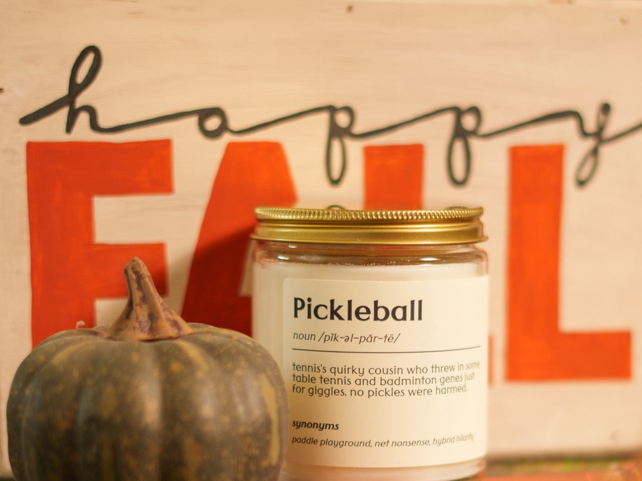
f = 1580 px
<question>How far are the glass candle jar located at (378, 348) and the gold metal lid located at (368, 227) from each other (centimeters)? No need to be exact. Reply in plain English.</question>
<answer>Measured in 3D, the distance from the glass candle jar located at (378, 348) to the gold metal lid located at (368, 227) is 4 centimeters.</answer>
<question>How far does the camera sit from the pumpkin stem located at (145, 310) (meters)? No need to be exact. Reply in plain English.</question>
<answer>The camera is separated from the pumpkin stem located at (145, 310) by 0.47 meters.</answer>
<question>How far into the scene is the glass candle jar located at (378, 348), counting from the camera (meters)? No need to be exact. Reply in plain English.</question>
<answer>The estimated depth of the glass candle jar located at (378, 348) from the camera is 0.49 meters.</answer>
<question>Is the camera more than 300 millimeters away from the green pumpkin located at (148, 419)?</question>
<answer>Yep.</answer>
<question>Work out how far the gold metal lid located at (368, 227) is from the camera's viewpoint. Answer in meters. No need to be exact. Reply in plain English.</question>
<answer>Along the camera's viewing axis, the gold metal lid located at (368, 227) is 0.49 meters out.</answer>
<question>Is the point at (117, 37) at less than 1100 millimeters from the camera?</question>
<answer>Yep.</answer>
